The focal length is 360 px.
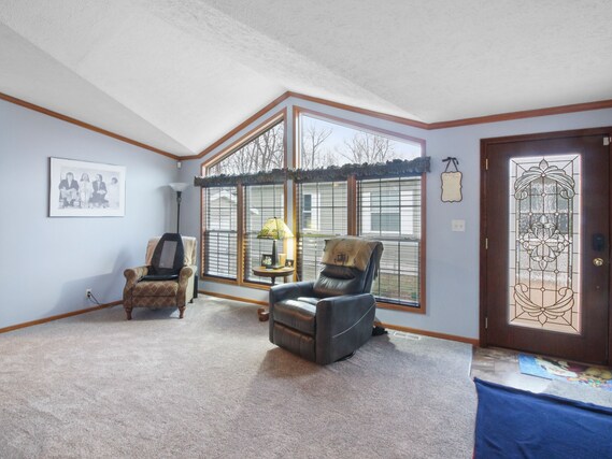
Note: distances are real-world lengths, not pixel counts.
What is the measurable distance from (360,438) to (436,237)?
2339 mm

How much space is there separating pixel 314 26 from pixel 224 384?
264cm

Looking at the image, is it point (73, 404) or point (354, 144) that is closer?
point (73, 404)

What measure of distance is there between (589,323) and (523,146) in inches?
65.4

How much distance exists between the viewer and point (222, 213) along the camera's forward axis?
18.4 ft

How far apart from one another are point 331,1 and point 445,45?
820mm

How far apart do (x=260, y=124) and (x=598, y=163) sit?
12.6 feet

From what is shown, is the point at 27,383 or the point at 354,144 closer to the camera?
the point at 27,383

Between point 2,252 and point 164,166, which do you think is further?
point 164,166

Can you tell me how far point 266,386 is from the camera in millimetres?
2736

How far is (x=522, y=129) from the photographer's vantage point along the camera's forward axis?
137 inches

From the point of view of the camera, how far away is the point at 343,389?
272 centimetres

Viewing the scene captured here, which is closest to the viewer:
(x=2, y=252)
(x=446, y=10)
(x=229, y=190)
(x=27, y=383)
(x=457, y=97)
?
(x=446, y=10)

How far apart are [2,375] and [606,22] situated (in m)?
4.68

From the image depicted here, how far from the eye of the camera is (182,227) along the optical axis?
595 centimetres

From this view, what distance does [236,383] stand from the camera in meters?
2.78

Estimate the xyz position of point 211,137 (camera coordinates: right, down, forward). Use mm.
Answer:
(-1408, -1371, 5362)

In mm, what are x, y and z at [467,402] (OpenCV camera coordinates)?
(1114, 1200, 2574)

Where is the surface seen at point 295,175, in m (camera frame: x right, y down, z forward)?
(-0.14, -0.70, 4.75)

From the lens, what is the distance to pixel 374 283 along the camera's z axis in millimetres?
4325

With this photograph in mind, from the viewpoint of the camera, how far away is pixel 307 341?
3135 mm

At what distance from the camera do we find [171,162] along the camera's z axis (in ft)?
19.2

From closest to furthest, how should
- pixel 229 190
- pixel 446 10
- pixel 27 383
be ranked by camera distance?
pixel 446 10 → pixel 27 383 → pixel 229 190
